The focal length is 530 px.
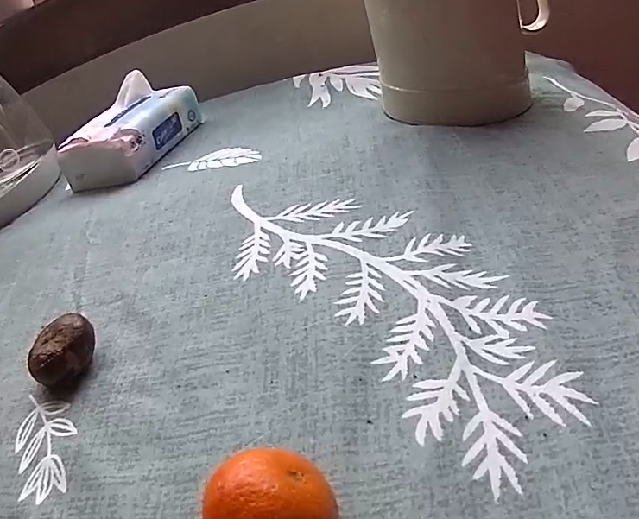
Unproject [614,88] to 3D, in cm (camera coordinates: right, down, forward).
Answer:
(41.2, -26.8, 65.4)

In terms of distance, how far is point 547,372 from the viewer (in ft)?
0.575

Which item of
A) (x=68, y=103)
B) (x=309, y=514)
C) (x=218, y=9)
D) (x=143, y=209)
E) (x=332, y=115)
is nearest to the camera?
(x=309, y=514)

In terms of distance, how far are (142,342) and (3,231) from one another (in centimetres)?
33.2

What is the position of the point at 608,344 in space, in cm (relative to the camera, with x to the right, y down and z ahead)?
(11.0, 2.7, 18.0)

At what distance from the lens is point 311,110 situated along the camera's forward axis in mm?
489

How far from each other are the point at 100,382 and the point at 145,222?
15.4 cm

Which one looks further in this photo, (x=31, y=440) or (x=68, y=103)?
(x=68, y=103)

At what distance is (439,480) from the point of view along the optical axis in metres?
0.152

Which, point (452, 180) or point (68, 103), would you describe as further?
point (68, 103)

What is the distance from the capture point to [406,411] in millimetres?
179

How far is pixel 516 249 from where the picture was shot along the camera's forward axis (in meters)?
0.242

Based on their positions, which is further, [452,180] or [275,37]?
[275,37]

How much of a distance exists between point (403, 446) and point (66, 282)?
0.851ft

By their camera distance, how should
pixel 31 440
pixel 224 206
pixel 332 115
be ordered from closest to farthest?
pixel 31 440 < pixel 224 206 < pixel 332 115

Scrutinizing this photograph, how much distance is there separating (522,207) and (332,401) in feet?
0.515

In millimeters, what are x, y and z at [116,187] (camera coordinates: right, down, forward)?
(-181, -71, 456)

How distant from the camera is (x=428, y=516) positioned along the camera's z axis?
142mm

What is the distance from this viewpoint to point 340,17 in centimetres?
63.0

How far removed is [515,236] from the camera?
0.252 metres

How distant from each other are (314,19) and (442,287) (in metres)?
0.521

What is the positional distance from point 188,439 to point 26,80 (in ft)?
2.275

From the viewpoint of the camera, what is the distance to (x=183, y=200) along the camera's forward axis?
0.370m
